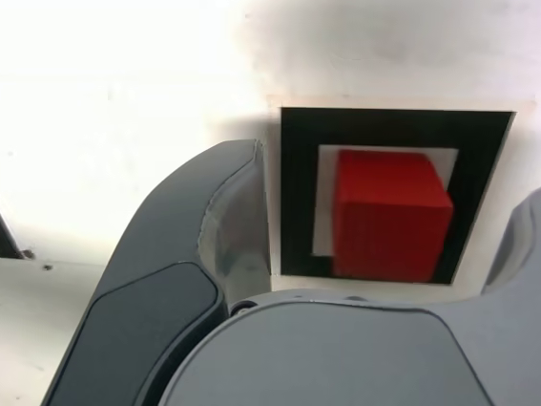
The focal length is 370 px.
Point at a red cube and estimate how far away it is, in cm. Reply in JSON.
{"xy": [392, 207], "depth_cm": 14.2}
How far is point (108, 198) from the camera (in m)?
0.206
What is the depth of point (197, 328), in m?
0.064
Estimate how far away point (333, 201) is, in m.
0.182
